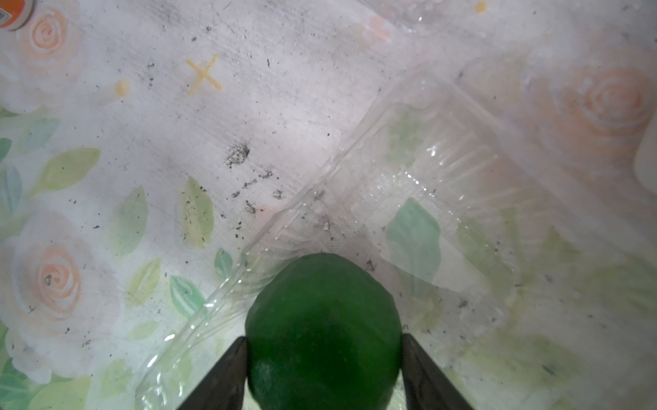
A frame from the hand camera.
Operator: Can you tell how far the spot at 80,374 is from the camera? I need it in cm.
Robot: 16.0cm.
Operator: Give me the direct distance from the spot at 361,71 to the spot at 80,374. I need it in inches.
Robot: 10.6in.
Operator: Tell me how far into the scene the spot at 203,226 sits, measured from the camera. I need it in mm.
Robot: 150mm.
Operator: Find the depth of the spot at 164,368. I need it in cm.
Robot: 15.1cm.
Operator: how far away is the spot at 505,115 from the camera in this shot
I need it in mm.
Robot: 129mm.
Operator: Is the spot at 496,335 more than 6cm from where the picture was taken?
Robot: Yes.
